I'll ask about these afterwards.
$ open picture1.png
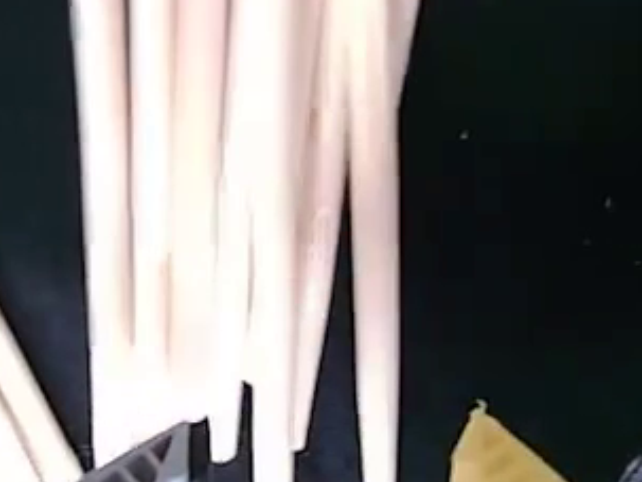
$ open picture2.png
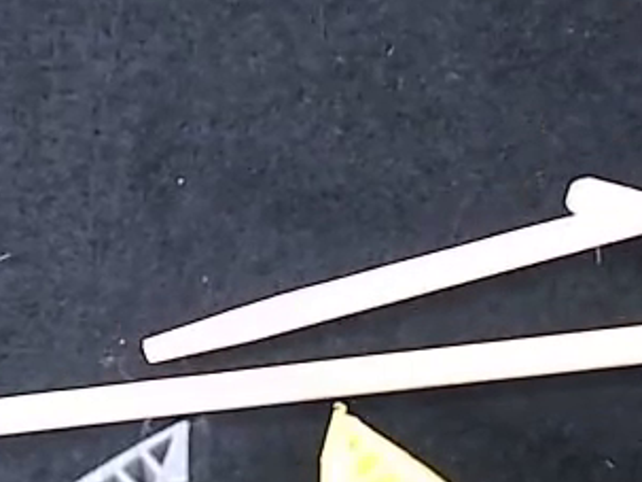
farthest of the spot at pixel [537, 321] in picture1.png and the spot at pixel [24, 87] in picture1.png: The spot at pixel [537, 321] in picture1.png.
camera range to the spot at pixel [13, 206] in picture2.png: 16cm.
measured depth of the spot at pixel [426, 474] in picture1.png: 15cm.
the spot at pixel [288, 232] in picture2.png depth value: 15cm.
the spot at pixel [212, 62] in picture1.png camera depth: 12cm.
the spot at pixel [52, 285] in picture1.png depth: 13cm.
